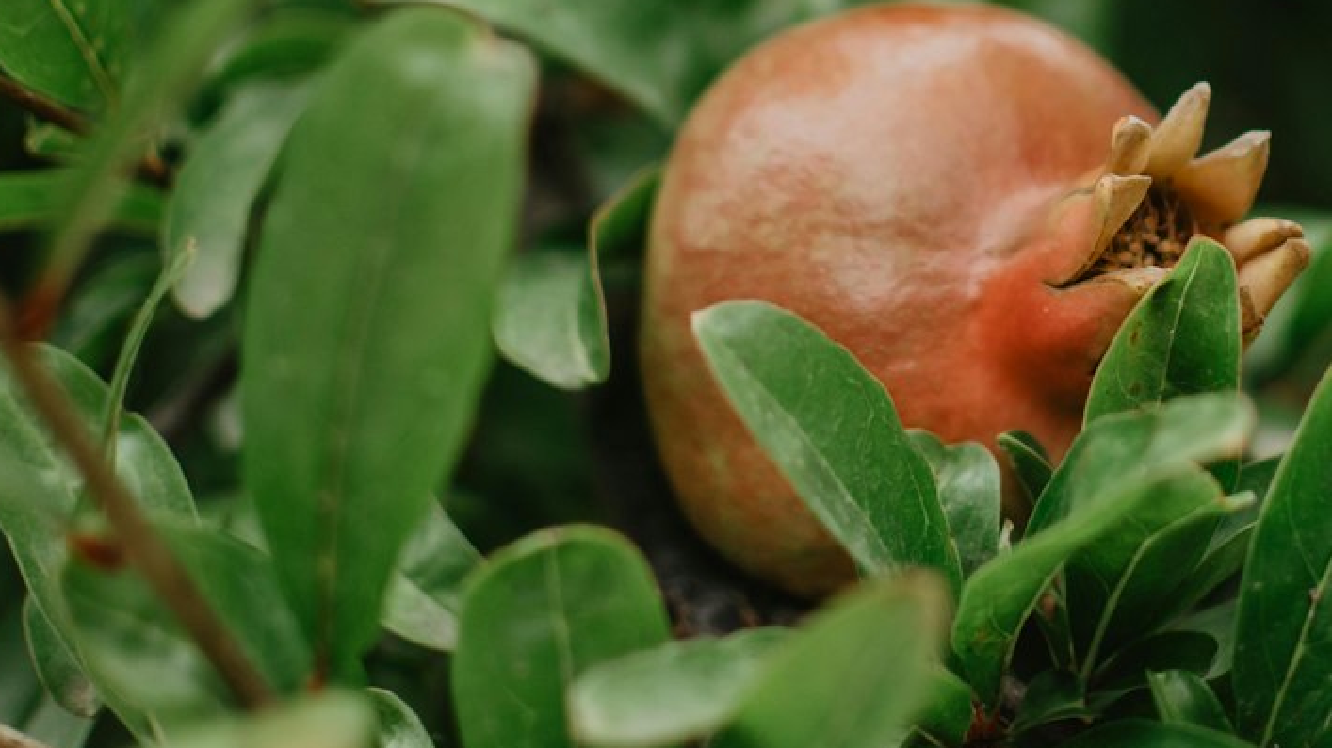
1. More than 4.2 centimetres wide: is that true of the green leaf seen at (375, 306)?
No
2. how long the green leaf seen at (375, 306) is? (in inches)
2.8 inches
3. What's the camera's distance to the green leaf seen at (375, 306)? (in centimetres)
28.9 centimetres
